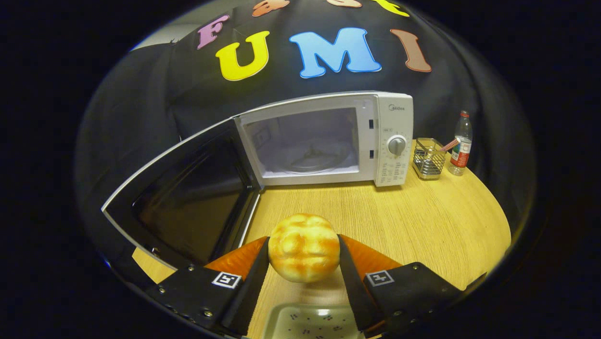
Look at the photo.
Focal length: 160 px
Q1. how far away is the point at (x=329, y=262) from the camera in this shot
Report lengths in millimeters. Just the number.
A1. 101

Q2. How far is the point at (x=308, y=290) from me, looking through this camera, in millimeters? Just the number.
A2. 170

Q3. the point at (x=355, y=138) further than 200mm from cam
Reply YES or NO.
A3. YES

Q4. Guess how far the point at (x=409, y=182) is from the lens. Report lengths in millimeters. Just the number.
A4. 350

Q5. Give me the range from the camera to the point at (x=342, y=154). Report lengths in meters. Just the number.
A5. 0.452

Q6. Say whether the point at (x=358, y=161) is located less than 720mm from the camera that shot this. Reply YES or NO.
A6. YES

